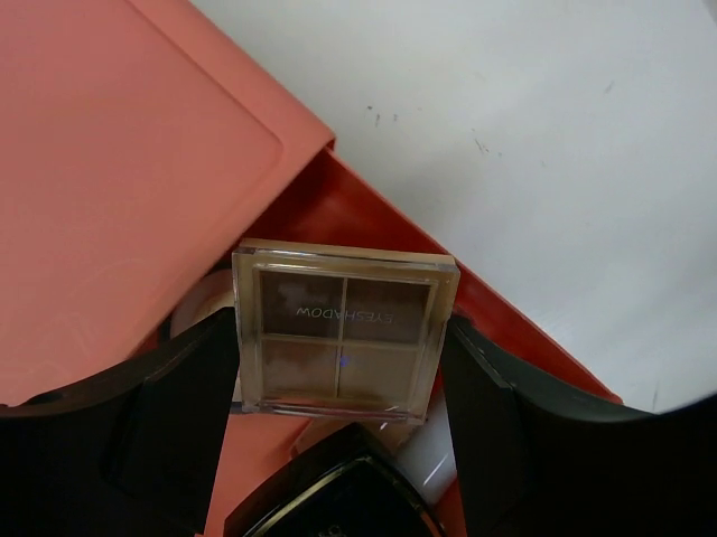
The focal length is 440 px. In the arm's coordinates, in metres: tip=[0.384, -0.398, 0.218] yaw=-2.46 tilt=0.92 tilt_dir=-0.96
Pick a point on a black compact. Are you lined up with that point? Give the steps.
Black compact: at (336, 492)
Where the gripper would land if lowered vertically: (340, 321)
Offset right in the picture ≈ 0.000 m
Offset up in the picture ≈ -0.062 m
Picture right, in the arm's axes = (cos(yaw), sin(yaw)) = (cos(-2.46), sin(-2.46)) = (-0.777, -0.630)
Picture up, in the arm's axes = (-sin(yaw), cos(yaw)) = (0.630, -0.777)
Move = offset right × picture right + offset up × picture up = 0.000 × (-0.777, -0.630) + (-0.062) × (0.630, -0.777) = (-0.039, 0.048) m
New position = tip + move = (0.384, -0.398) + (-0.039, 0.048) = (0.345, -0.350) m
Distance to move = √((-0.039)² + 0.048²) = 0.062 m
Lined up (within 0.02 m)? 0.062 ≥ 0.02, so no
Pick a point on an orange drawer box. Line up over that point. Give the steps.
Orange drawer box: at (112, 168)
Where the gripper would land if lowered vertically: (340, 321)
Offset right in the picture ≈ -0.066 m
Offset up in the picture ≈ 0.044 m
Picture right, in the arm's axes = (cos(yaw), sin(yaw)) = (cos(-2.46), sin(-2.46)) = (-0.777, -0.630)
Picture up, in the arm's axes = (-sin(yaw), cos(yaw)) = (0.630, -0.777)
Move = offset right × picture right + offset up × picture up = -0.066 × (-0.777, -0.630) + 0.044 × (0.630, -0.777) = (0.079, 0.007) m
New position = tip + move = (0.384, -0.398) + (0.079, 0.007) = (0.463, -0.391) m
Distance to move = √(0.079² + 0.007²) = 0.079 m
Lined up already (within 0.02 m)? 0.079 ≥ 0.02, so no
